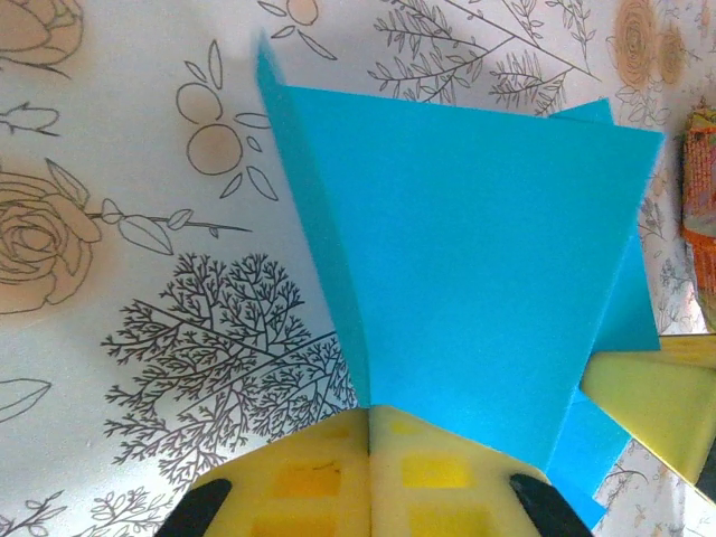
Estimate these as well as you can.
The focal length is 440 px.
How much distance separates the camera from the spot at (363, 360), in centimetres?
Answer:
11.8 cm
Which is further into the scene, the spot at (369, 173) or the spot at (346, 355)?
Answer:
the spot at (346, 355)
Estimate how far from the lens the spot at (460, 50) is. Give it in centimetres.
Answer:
14.0 cm
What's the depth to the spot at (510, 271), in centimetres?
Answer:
10.7 cm
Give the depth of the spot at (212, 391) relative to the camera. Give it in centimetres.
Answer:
10.4 cm
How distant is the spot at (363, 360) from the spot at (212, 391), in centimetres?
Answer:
3.9 cm
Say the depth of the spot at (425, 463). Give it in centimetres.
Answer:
7.1 cm
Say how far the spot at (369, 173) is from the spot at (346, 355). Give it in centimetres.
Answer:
5.2 cm
